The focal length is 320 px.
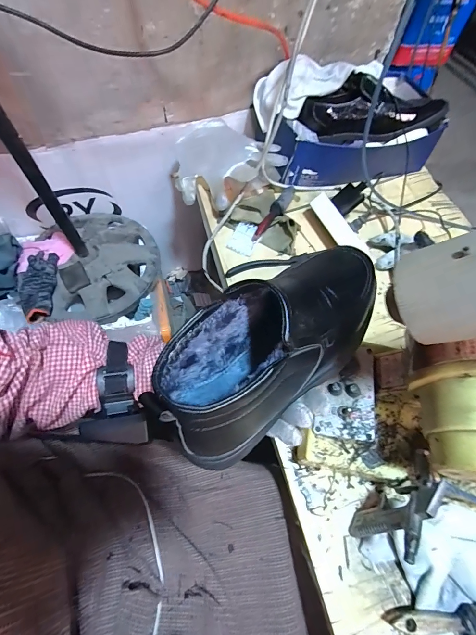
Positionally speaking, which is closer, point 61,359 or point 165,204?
point 61,359

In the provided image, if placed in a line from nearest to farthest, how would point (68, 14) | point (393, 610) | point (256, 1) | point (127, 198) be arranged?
point (393, 610) → point (68, 14) → point (256, 1) → point (127, 198)

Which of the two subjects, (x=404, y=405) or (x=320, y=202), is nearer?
(x=404, y=405)

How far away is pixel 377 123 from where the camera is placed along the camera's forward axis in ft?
1.936

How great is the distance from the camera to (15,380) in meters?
0.277

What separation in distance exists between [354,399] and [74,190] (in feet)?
2.320

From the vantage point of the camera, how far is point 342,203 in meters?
0.570

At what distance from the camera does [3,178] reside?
640 mm

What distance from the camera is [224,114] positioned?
2.198 feet

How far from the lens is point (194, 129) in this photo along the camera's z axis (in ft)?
2.113

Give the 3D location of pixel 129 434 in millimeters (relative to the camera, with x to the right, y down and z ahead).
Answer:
(-111, 119, 328)

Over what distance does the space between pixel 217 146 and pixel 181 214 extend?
26.2cm

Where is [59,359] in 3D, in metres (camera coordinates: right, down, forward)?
(-0.173, 0.040, 0.311)

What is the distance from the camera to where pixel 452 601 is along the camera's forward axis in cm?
34.4

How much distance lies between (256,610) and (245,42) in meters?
0.867

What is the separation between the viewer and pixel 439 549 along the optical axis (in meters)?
0.349

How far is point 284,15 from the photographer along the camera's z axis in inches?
22.14

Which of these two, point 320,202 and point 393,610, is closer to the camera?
point 393,610

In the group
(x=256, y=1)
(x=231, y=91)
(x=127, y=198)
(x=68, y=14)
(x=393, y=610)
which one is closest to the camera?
(x=393, y=610)

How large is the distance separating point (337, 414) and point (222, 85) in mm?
639

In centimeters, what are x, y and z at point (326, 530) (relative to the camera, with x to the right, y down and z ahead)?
(10.4, 25.1, 37.9)

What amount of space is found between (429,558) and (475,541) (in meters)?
0.077

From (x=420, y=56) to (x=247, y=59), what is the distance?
81.7 cm
